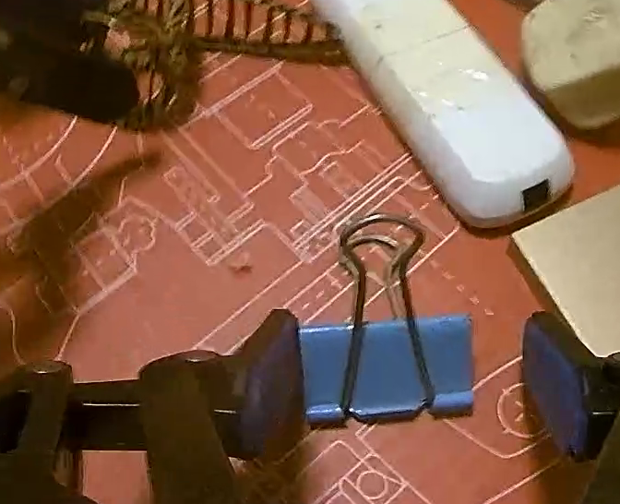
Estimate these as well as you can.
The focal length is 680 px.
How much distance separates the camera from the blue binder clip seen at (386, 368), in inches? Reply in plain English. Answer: It's about 6.4 inches away.
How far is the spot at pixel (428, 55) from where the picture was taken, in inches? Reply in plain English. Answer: That's 7.6 inches.
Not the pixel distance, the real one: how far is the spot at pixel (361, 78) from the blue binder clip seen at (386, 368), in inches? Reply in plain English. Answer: Somewhere around 3.7 inches.
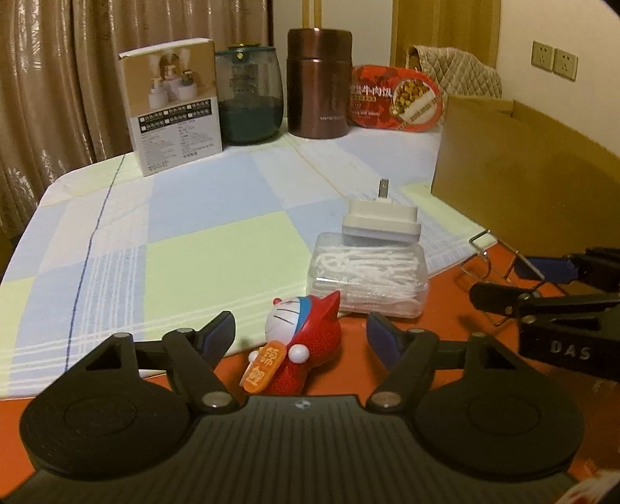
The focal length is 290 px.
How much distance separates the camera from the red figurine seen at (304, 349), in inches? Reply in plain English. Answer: It's about 5.3 inches away.
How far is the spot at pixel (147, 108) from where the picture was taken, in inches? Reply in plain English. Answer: That's 12.2 inches.
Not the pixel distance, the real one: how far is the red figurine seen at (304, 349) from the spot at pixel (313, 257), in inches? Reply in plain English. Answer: Somewhere around 3.2 inches.
